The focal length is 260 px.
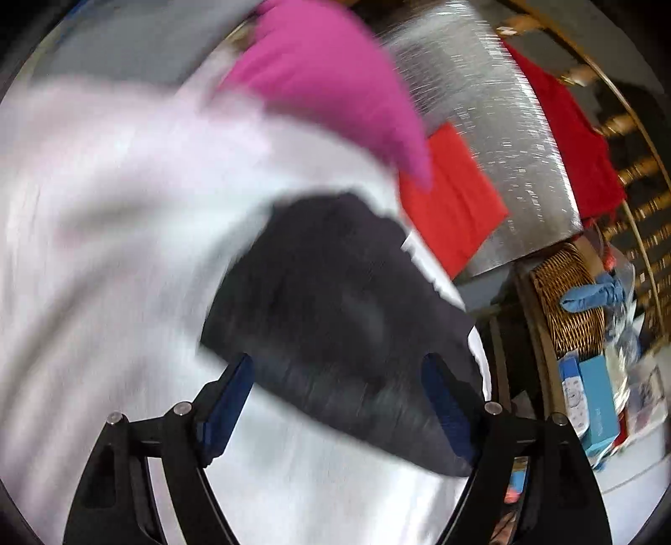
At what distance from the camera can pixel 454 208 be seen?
2.252ft

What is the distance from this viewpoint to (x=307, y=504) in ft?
0.50

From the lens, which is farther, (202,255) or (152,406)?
(202,255)

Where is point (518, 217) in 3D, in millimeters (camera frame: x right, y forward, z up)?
(689, 763, 265)

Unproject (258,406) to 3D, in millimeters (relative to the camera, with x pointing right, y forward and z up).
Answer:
(-56, 169, -87)

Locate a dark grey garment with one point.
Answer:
(336,301)

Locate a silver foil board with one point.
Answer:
(504, 125)

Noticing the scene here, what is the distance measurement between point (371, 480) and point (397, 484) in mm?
52

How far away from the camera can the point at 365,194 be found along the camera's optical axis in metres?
0.41

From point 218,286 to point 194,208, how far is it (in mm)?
73

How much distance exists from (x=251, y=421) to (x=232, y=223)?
166mm

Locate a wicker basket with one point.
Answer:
(565, 293)

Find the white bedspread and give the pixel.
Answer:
(105, 235)

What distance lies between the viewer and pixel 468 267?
97.6cm

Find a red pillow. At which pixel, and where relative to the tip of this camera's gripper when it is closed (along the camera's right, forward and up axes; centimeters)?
(453, 201), offset (35.5, 55.1, 29.4)

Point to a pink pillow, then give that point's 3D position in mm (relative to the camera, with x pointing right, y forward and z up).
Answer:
[336,83], at (1, 222, 229)

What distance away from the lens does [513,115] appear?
53.5 cm

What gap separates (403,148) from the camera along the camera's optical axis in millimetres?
340

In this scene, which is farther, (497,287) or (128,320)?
(497,287)

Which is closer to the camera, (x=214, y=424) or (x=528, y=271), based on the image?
(x=214, y=424)

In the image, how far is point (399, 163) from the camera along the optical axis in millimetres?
388

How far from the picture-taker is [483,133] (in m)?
0.63

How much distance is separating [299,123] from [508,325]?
120.6cm
